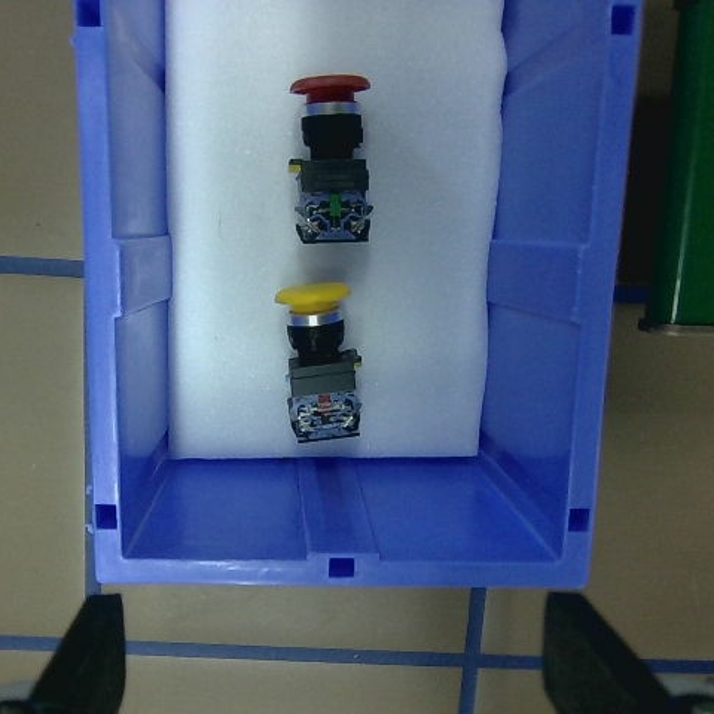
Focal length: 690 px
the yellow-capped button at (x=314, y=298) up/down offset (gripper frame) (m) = up: 0.067
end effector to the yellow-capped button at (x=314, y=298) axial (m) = 0.188
